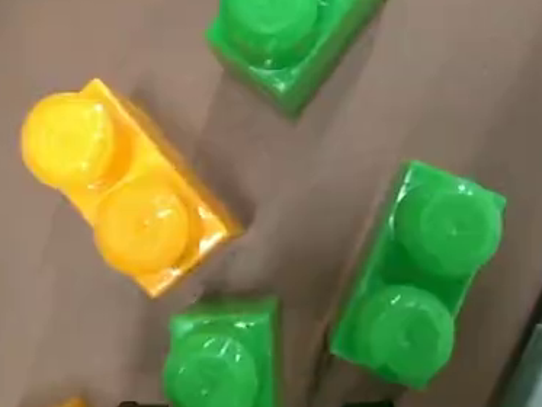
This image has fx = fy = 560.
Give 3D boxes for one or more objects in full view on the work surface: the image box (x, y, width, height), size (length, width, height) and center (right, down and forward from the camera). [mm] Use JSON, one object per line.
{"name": "green toy block", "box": [330, 161, 176, 227], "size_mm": [60, 30, 55], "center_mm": [42, 21, 171]}
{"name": "yellow toy block", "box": [22, 80, 219, 217], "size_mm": [60, 33, 55], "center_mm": [-40, -4, 181]}

